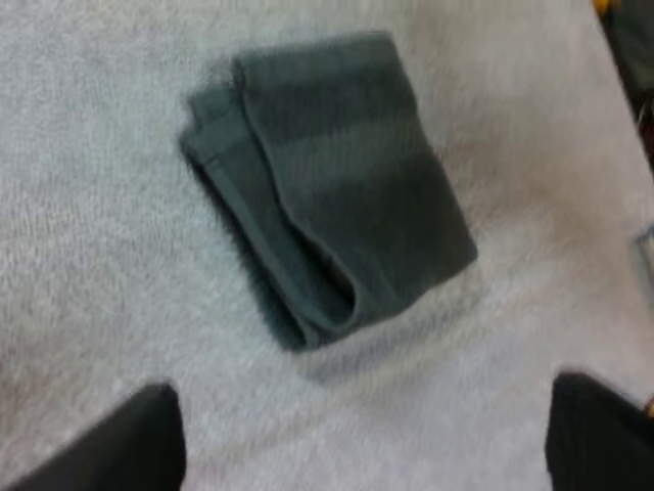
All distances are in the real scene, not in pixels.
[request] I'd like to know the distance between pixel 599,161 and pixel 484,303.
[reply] 20.6 cm.
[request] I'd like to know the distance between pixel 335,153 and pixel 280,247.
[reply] 6.4 cm.
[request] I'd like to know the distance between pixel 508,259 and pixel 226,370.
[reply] 22.4 cm.
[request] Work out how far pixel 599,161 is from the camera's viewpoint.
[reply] 52.5 cm.
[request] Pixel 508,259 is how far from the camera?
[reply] 42.7 cm.
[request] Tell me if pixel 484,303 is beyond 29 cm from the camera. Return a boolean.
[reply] True
